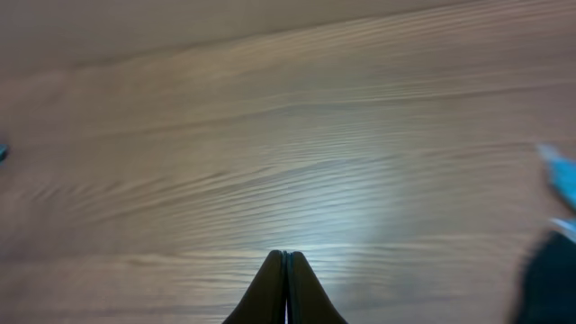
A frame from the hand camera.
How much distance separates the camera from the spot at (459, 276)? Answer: Its depth is about 36.9 centimetres.
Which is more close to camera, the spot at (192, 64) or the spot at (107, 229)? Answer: The closer one is the spot at (107, 229).
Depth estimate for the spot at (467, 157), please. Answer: Close to 41.2 centimetres.
